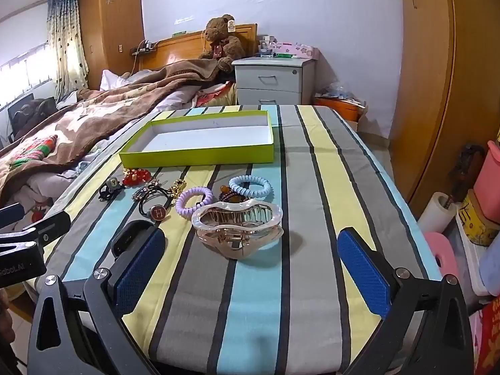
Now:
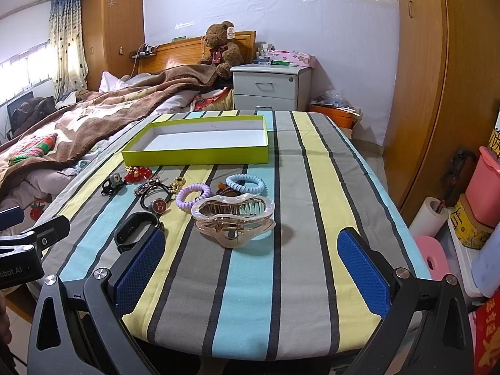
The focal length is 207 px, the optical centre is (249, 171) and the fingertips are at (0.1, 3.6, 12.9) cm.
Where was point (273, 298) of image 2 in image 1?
[282, 315]
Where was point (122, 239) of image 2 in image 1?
[119, 250]
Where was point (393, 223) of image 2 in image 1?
[408, 227]
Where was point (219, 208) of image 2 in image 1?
[222, 215]
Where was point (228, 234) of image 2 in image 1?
[231, 244]
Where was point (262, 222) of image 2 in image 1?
[269, 231]
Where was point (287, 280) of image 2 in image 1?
[295, 294]
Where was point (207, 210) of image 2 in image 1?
[209, 217]
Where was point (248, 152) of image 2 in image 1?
[253, 150]
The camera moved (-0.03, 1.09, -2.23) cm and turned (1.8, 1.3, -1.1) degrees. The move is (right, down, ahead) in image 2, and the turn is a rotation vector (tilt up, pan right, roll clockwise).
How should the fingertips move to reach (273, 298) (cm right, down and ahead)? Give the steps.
In image 1: (282, 315)
Lens distortion: too large to triangulate
Depth ≈ 16.1 cm
Right of the camera ≈ 2.2 cm
Down from the camera ≈ 11.5 cm
From the fingertips = (right, down, depth) - fingertips = (2.2, 11.5, 16.1) - (0.1, 3.6, 12.9) = (2.1, 7.9, 3.2) cm
Between the fingers? no
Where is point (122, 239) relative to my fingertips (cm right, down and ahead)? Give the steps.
In image 1: (119, 250)
Lens distortion: too large to triangulate
Depth ≈ 20.6 cm
Right of the camera ≈ -15.4 cm
Down from the camera ≈ 8.2 cm
From the fingertips = (right, down, depth) - fingertips = (-15.4, 8.2, 20.6) - (0.1, 3.6, 12.9) = (-15.5, 4.6, 7.7) cm
Between the fingers? no
